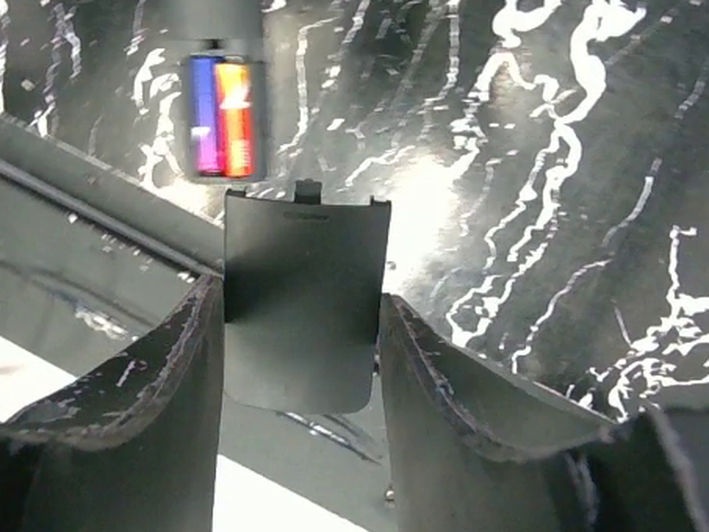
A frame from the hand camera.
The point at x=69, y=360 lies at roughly 439 millimetres from the camera.
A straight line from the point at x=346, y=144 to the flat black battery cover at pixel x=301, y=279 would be 227 millimetres long.
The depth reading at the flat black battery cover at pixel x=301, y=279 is 137 millimetres.
